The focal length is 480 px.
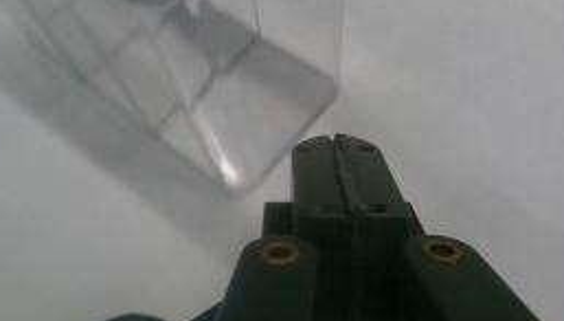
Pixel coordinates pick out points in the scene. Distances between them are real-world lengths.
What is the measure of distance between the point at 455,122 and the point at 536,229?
44 mm

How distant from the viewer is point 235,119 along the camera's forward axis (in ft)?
0.477

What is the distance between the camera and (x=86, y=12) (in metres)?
0.119

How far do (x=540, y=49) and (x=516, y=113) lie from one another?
0.105 feet

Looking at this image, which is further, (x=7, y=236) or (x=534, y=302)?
(x=7, y=236)

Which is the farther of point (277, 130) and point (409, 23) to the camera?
point (409, 23)

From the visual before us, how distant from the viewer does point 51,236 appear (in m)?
0.158

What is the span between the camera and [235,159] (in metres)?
0.158

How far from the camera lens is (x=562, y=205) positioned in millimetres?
148

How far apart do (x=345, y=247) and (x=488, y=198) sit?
90 millimetres

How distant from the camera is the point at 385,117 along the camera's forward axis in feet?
0.551

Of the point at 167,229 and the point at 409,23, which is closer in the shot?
the point at 167,229

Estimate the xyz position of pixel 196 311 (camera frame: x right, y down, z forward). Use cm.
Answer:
(-2.5, 4.4, 14.2)

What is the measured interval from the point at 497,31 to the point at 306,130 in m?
0.086

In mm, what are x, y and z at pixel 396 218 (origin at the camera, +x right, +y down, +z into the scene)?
(19, 10, 78)

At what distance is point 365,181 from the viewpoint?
8.9 cm

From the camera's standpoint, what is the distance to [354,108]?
17.1 centimetres

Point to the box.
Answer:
(185, 51)
